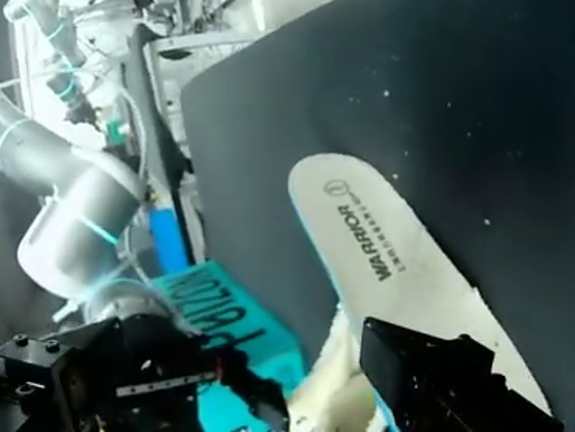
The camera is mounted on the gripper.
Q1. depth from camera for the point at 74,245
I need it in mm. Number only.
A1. 298

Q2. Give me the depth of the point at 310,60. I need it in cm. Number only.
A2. 23.3

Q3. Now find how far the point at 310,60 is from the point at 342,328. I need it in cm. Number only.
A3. 19.4

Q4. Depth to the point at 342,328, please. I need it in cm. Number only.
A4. 20.5

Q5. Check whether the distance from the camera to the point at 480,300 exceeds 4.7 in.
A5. yes

